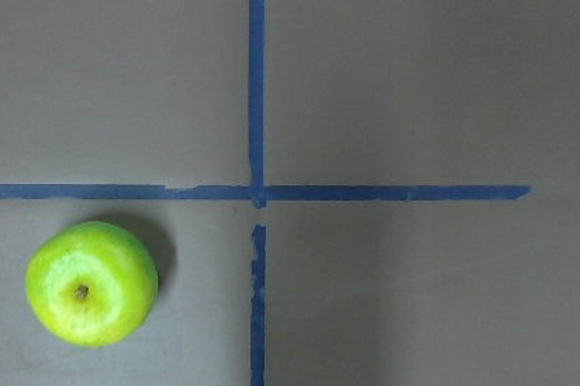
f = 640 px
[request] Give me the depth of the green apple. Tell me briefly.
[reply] The distance between the lens and the green apple is 38.8 cm.
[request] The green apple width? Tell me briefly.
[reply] The green apple is approximately 7.9 cm in width.
